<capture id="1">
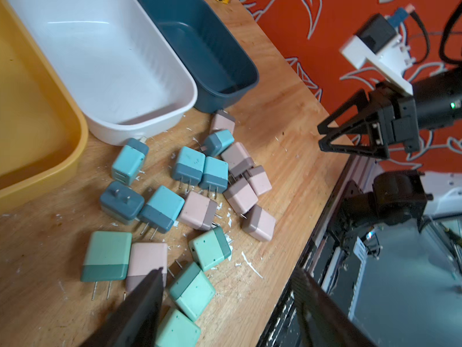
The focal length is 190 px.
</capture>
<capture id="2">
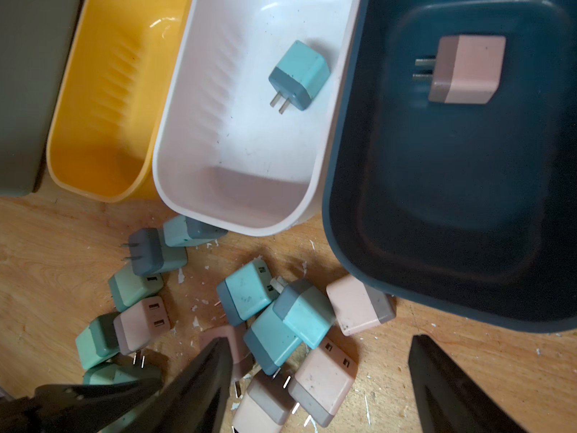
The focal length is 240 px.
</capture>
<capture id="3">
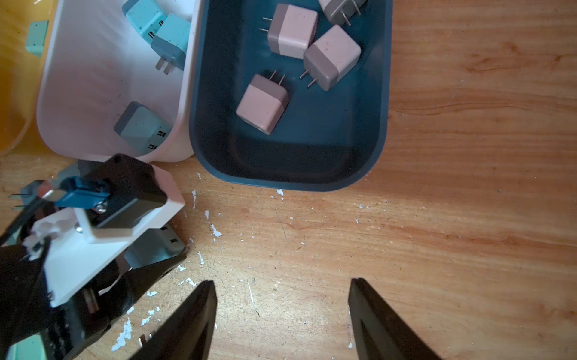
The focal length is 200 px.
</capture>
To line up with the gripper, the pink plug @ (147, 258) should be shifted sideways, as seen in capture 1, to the right.
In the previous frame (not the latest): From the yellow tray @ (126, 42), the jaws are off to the right as seen in the photo.
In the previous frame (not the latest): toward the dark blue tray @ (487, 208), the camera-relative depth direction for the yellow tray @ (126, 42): closer
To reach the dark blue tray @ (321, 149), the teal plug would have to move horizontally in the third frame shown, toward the right.
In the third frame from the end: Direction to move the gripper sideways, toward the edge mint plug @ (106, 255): left.
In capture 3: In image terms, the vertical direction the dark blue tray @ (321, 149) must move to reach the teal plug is up.
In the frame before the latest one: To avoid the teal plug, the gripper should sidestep right.
